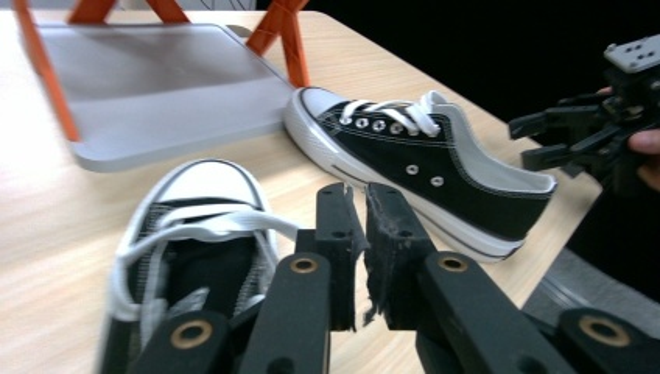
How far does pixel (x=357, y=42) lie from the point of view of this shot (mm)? 637 mm
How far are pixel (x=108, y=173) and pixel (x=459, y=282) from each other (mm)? 279 mm
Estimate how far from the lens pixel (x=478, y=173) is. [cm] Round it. 26 cm
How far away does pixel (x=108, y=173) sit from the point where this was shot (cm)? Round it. 26 cm
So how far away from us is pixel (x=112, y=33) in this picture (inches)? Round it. 16 in
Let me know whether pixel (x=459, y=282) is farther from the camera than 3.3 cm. yes
